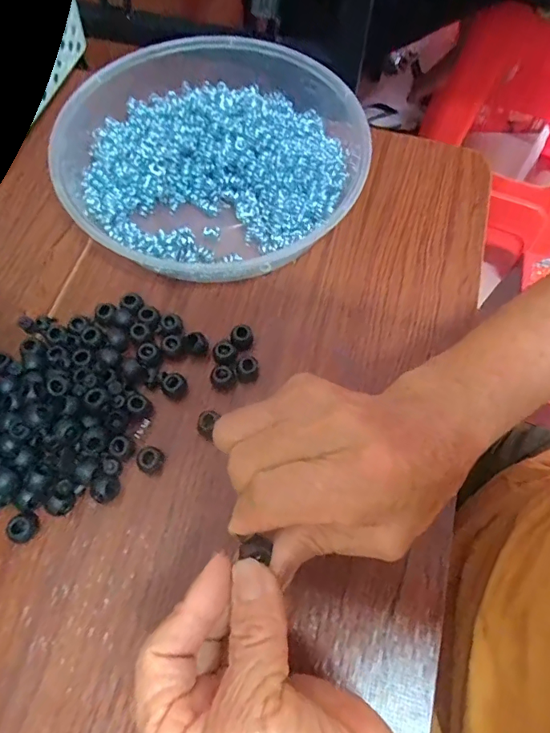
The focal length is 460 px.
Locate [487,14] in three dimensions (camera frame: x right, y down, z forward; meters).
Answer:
(0.289, -0.479, 0.624)

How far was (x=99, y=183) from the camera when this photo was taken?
13.51 inches

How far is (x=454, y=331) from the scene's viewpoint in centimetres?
31.6

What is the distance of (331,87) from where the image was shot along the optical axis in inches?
14.10

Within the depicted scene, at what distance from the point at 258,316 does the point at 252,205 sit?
87 millimetres

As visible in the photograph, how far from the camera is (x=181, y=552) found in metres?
0.270

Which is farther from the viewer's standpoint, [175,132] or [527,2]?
[527,2]

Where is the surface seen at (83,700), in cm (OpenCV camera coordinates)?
(-9.7, 16.9, 23.2)

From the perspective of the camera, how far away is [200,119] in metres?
0.334

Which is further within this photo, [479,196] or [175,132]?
[479,196]

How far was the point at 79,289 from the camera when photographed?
32.7 centimetres

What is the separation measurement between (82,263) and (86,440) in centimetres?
14.0

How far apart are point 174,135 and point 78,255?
0.113 meters

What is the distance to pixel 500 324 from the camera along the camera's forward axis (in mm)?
245

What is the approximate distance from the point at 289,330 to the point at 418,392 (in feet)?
0.381

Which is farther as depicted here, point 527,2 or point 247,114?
point 527,2

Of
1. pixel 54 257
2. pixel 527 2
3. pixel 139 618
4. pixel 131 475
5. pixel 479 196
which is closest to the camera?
pixel 139 618

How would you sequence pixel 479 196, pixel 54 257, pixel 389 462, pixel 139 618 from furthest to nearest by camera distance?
1. pixel 479 196
2. pixel 54 257
3. pixel 139 618
4. pixel 389 462

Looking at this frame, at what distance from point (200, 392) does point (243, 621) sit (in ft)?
0.499

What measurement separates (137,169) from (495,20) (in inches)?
23.53

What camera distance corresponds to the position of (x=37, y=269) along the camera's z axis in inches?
12.94

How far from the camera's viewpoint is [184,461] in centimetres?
28.4

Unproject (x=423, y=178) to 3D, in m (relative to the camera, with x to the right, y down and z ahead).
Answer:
(0.119, -0.150, 0.366)
